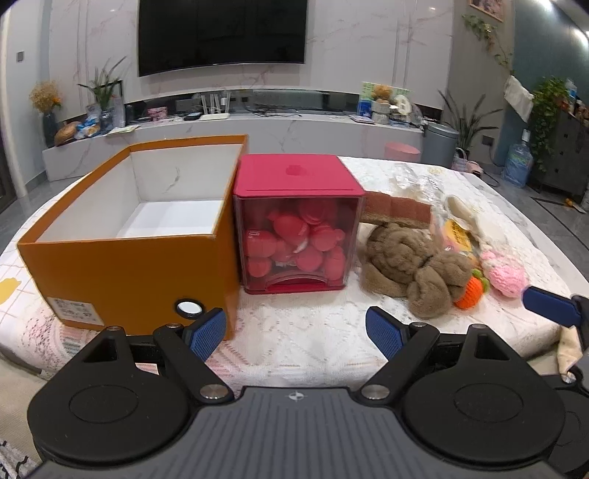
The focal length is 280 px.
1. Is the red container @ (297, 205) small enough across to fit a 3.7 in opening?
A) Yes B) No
B
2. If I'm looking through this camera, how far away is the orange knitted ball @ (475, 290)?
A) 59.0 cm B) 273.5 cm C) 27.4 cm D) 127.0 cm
C
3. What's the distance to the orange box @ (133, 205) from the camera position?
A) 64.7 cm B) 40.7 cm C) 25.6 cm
B
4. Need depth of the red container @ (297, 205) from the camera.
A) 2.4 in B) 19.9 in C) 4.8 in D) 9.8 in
D
